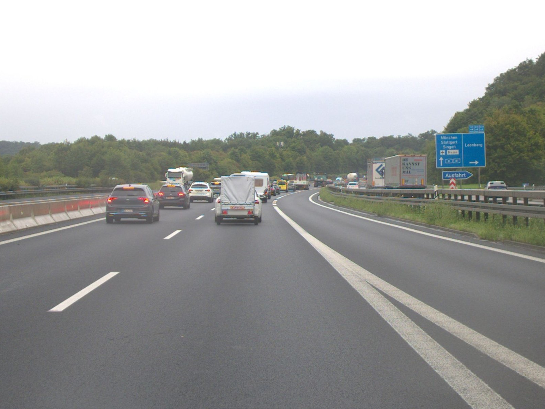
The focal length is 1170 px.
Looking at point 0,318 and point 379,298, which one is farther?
point 379,298

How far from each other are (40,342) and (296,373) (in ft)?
9.28

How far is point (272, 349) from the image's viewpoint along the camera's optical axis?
10.9m

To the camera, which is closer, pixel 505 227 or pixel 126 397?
pixel 126 397

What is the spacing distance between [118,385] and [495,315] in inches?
251

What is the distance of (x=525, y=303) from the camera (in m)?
15.2

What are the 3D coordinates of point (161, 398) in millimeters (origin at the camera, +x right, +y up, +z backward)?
(-788, -1375, -8326)

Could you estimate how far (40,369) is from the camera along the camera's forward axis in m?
9.54

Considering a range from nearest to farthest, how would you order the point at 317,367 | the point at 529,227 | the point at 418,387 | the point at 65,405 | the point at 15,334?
the point at 65,405 → the point at 418,387 → the point at 317,367 → the point at 15,334 → the point at 529,227

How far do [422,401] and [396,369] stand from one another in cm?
142

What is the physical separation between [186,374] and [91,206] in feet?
135

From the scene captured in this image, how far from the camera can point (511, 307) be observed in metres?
14.6

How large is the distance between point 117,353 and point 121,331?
4.96 feet

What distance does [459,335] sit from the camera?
11.9m

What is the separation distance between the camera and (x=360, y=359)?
10211 mm

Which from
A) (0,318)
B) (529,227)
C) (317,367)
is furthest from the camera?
(529,227)

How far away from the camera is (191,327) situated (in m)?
12.5

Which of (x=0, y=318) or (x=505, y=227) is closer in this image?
(x=0, y=318)

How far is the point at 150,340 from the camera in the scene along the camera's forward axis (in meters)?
11.2

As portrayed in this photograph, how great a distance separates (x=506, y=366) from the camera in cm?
982

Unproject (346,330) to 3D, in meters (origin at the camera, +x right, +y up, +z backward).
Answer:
(0.78, -1.31, -12.24)

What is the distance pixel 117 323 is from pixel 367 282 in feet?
21.0

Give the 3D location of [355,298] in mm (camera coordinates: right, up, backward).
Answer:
(1121, -1254, -15761)
